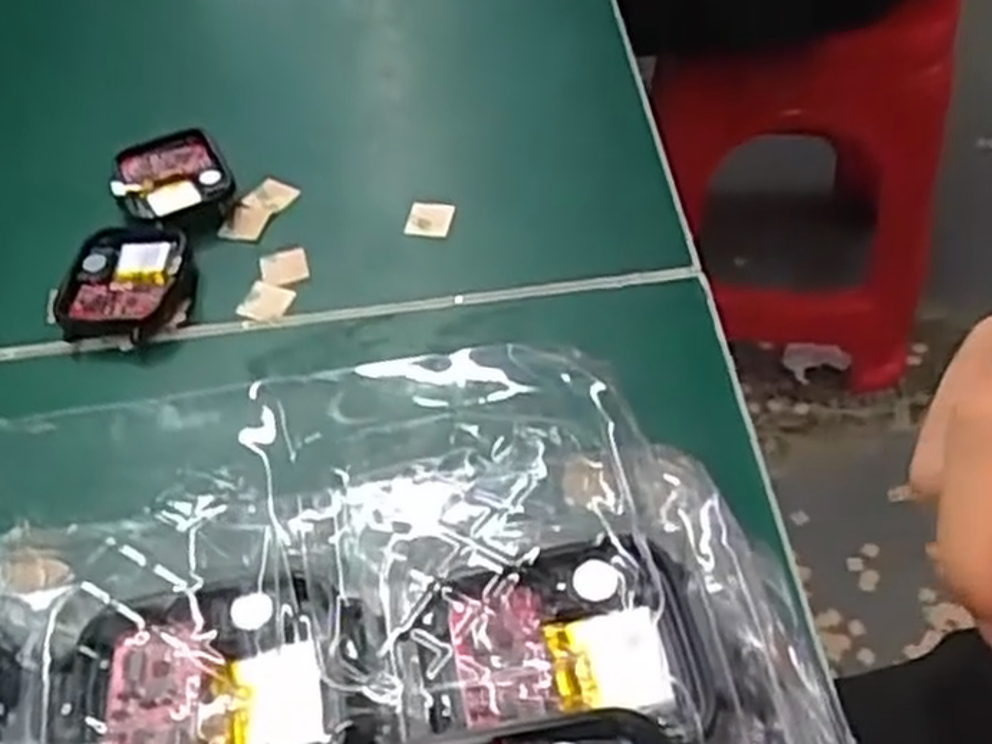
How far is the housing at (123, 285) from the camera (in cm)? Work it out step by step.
Edges: (55, 291), (196, 290)
Real size ~ 4.6 cm
Apparent size = sqrt((196 - 55)**2 + (291 - 290)**2) = 141 px
Focal length ~ 1020 px
Distance = focal length * real size / apparent size = 1020 * 4.6 / 141 = 33.3 cm
